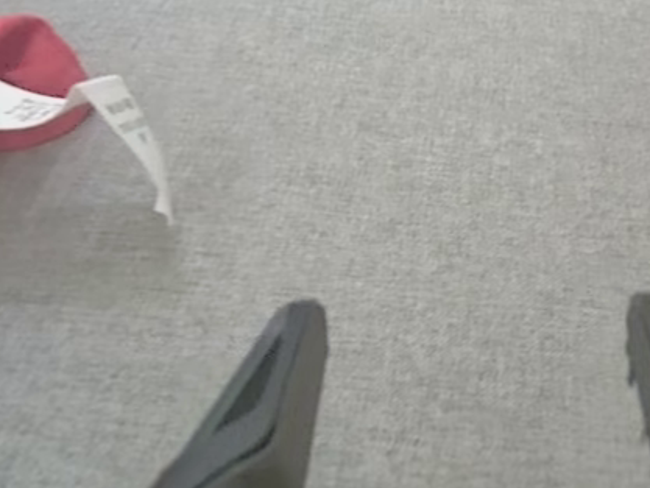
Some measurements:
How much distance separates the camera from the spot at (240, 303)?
17.1 centimetres
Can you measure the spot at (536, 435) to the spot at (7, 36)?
15.3 centimetres
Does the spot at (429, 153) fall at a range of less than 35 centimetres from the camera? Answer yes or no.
yes
